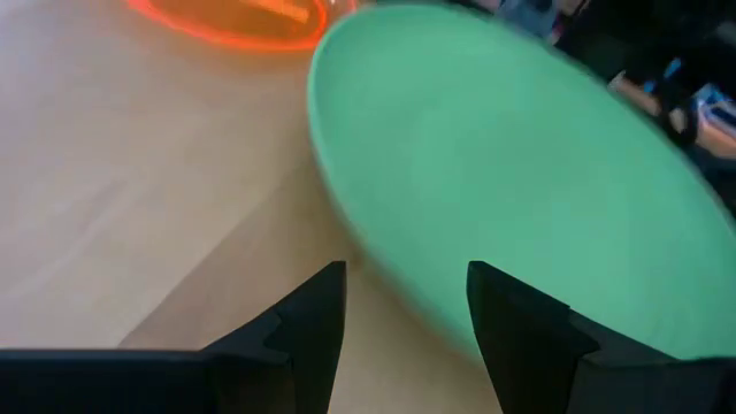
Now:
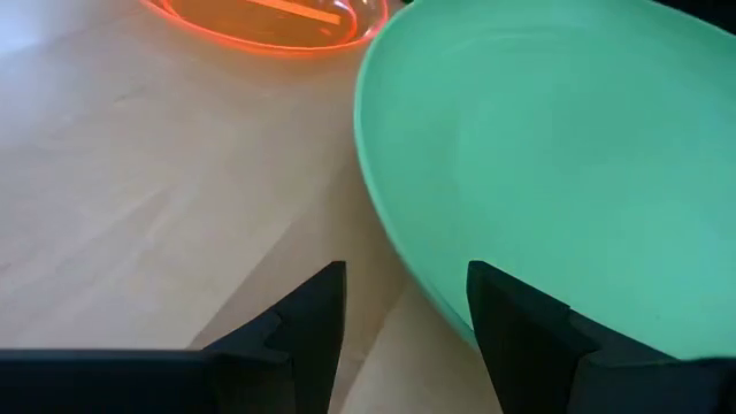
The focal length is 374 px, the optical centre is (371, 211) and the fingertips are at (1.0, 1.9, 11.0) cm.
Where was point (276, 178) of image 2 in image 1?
[229, 176]
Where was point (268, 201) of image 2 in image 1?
[219, 198]
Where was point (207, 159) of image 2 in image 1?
[159, 153]
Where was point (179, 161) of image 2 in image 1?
[130, 154]
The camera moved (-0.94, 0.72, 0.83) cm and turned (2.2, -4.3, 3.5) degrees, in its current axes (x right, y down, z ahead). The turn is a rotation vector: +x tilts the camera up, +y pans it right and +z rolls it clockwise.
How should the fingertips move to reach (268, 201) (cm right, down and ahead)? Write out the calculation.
Match in image 1: (219, 198)
Lens distortion: small
Corrected for the turn = (219, 198) rotated by (-2.2, 4.3, -3.5) degrees = (251, 221)
Parallax in y = 221 - 201 = 20 px
Pixels from centre = 221 - 211 = 10 px
Depth = (focal length * move down - pixels from centre * move ahead) / parallax = (374 * 0.72 - 10 * 0.83) / 20 = (269.28 - 8.3) / 20 = 260.98 / 20 = 13.0 cm
Right of the camera = (x - centre x) * depth / focal length = (268 - 371) * 13.0 / 374 = -3.6 cm
Down from the camera = (y - centre y) * depth / focal length = (201 - 211) * 13.0 / 374 = -0.3 cm
Offset = (right, down, depth) - fingertips = (-3.6, -0.3, 13.0) - (1.0, 1.9, 11.0) = (-4.6, -2.2, 2.0) cm
Between the fingers? no
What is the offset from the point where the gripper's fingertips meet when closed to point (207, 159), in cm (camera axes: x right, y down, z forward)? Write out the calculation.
Match in image 1: (159, 153)
Lens distortion: small
Corrected for the turn = (159, 153) rotated by (-2.2, 4.3, -3.5) degrees = (193, 181)
Parallax in y = 181 - 159 = 22 px
Pixels from centre = 181 - 211 = -30 px
Depth = (focal length * move down - pixels from centre * move ahead) / parallax = (374 * 0.72 - (-30) * 0.83) / 22 = (269.28 - (-24.9)) / 22 = 294.18 / 22 = 13.4 cm
Right of the camera = (x - centre x) * depth / focal length = (207 - 371) * 13.4 / 374 = -5.9 cm
Down from the camera = (y - centre y) * depth / focal length = (159 - 211) * 13.4 / 374 = -1.9 cm
Offset = (right, down, depth) - fingertips = (-5.9, -1.9, 13.4) - (1.0, 1.9, 11.0) = (-6.9, -3.8, 2.4) cm
Between the fingers? no
